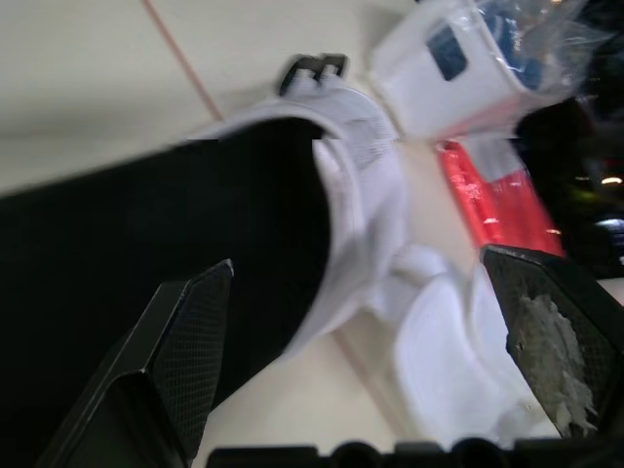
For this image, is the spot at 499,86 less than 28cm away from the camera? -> Yes.
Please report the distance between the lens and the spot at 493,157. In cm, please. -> 33.0cm.
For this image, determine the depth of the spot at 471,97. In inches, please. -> 8.9in.
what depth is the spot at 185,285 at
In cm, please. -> 8.1cm.
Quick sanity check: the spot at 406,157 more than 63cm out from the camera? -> No.
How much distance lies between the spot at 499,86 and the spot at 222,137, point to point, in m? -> 0.164m.
